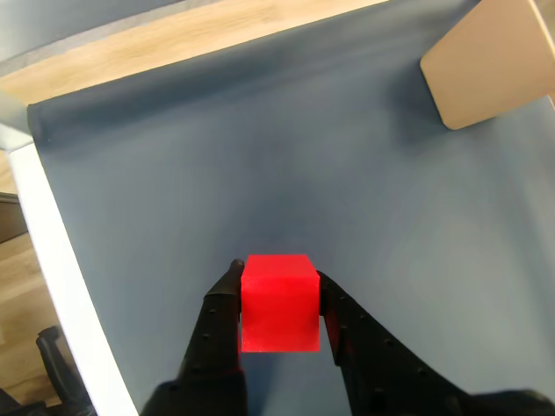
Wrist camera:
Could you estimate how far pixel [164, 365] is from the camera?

19.7 cm or so.

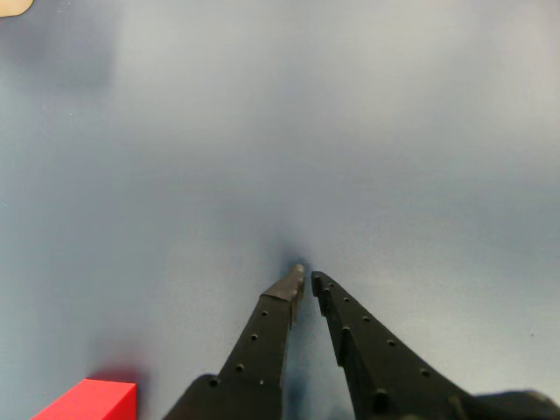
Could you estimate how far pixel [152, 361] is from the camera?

13.6 cm or so.

